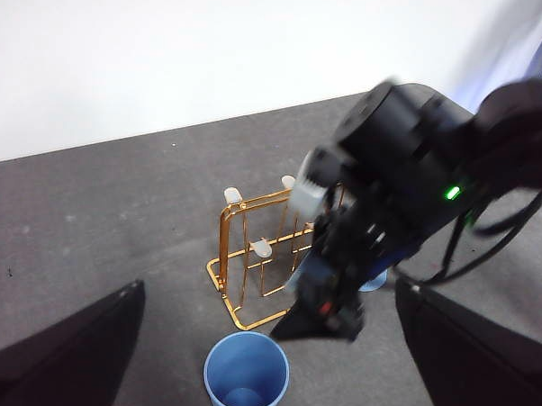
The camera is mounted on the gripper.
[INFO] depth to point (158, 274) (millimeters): 603
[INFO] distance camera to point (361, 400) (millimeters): 496
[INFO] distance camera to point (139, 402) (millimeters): 469
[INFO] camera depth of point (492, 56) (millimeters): 1221
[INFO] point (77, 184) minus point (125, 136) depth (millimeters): -112
